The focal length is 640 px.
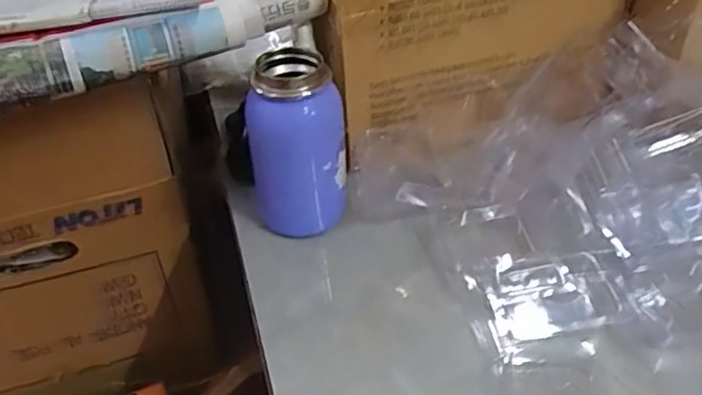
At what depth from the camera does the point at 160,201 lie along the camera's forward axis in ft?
2.10

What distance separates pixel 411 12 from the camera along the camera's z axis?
52.4 centimetres

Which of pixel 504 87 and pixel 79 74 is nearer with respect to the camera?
pixel 79 74

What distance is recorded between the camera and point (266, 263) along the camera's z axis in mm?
512

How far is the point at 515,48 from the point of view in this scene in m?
0.58

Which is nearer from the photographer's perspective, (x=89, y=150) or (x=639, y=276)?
(x=639, y=276)

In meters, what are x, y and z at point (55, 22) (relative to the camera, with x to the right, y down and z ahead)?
(-0.211, -0.125, 0.456)

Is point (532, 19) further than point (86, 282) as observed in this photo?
No

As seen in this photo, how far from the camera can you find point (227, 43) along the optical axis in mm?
496

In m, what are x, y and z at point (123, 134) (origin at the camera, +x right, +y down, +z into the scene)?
(-0.216, -0.060, 0.605)

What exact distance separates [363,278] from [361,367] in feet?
0.27

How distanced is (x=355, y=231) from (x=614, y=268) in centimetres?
20.4

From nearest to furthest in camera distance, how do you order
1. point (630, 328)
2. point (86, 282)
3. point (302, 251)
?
point (630, 328), point (302, 251), point (86, 282)

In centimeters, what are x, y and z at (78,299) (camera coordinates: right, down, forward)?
(-29.3, 11.0, 68.4)

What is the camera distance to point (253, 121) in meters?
0.48

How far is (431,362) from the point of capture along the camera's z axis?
43.7cm

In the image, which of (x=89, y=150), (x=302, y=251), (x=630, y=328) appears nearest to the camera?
(x=630, y=328)

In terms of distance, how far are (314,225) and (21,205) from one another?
0.28 metres

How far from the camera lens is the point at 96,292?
68.5cm

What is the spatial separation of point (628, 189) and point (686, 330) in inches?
5.09

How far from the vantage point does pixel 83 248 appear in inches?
25.50

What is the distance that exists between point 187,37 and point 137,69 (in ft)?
0.14

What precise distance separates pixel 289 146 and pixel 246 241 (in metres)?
0.10
